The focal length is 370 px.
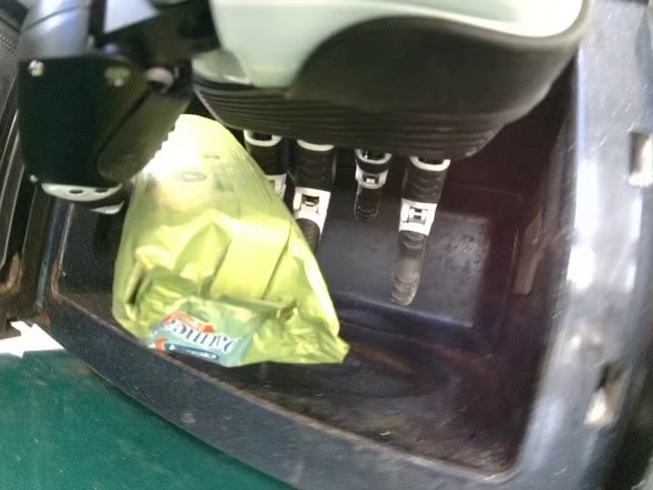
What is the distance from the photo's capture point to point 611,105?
0.124 m

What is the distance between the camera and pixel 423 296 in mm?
410

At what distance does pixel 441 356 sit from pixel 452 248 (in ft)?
0.405

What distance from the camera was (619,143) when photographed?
12.1 centimetres

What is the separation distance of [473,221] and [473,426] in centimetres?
27.0

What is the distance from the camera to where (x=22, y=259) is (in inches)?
8.26

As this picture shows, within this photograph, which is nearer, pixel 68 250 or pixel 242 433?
pixel 242 433

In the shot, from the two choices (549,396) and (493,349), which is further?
(493,349)

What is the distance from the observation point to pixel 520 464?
0.370 ft

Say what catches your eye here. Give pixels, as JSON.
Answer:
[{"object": "packet", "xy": [224, 255]}]

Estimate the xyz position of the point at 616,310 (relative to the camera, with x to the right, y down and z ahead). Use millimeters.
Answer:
(101, 33, 111)

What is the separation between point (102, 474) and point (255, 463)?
2.88 inches

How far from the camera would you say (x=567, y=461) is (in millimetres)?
106

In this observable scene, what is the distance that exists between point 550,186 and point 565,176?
58mm

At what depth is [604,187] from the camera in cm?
12.1

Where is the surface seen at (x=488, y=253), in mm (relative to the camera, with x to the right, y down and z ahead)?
(161, 36, 388)

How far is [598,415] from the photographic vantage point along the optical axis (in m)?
0.105

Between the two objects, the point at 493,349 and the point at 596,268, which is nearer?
the point at 596,268
